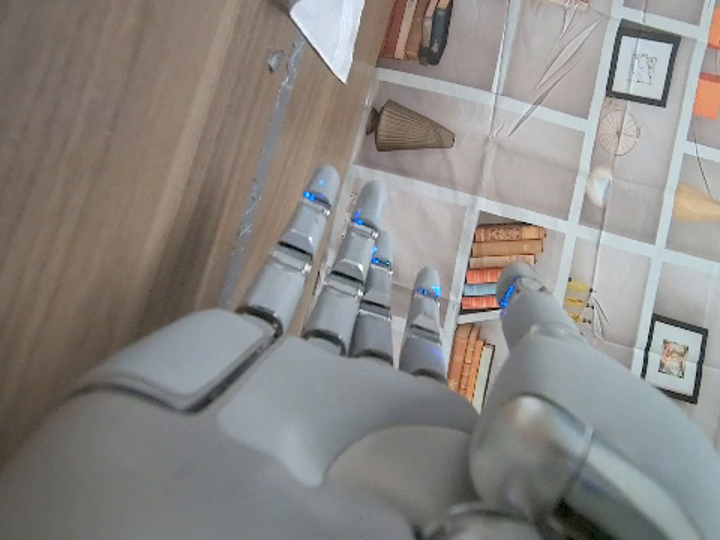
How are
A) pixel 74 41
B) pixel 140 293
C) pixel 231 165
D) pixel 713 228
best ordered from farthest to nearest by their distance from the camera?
1. pixel 713 228
2. pixel 231 165
3. pixel 140 293
4. pixel 74 41

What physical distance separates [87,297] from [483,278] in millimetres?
457

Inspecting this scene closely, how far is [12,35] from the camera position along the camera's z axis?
98mm

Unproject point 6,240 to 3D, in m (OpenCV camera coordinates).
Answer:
(-0.101, -0.007, 0.108)

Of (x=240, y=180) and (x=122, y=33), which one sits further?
(x=240, y=180)

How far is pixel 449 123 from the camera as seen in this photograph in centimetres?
50.6

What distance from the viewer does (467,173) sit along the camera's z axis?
1.637ft

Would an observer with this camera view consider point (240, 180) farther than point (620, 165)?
No

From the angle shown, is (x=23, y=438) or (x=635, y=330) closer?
(x=23, y=438)

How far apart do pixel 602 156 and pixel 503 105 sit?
16.9 centimetres

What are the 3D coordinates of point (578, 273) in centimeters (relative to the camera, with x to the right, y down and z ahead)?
(33.5, 0.6, 47.7)

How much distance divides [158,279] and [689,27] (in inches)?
30.21

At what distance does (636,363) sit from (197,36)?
62.5 cm

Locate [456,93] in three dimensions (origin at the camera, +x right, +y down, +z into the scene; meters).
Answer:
(0.152, -0.249, 0.508)

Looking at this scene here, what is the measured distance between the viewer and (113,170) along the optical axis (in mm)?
135

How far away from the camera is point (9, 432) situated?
12.2 cm

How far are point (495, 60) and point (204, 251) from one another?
1.683ft

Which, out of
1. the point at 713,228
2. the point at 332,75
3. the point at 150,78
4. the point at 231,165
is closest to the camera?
the point at 150,78

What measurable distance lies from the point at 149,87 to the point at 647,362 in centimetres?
64.4

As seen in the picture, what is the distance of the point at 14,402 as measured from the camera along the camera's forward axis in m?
0.121

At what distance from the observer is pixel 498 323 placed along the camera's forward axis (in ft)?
1.587

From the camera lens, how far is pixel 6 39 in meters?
0.097

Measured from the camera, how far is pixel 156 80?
14.4 cm
